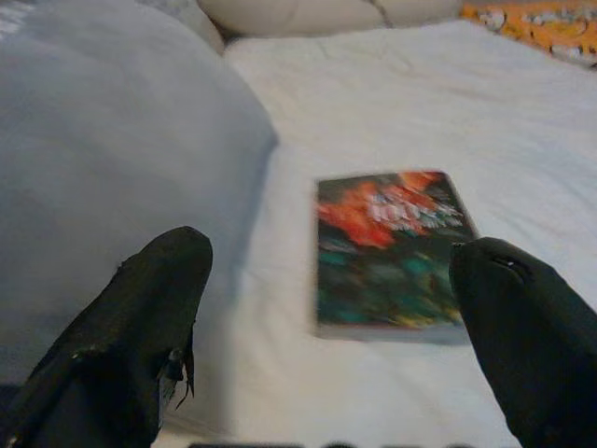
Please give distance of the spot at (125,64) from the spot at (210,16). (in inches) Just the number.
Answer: 34.6
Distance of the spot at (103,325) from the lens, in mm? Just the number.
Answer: 61
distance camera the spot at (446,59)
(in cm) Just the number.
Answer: 82.5
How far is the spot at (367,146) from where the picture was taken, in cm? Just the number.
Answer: 51.8
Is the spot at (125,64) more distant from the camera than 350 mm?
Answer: No.
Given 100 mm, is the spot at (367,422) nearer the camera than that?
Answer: No.
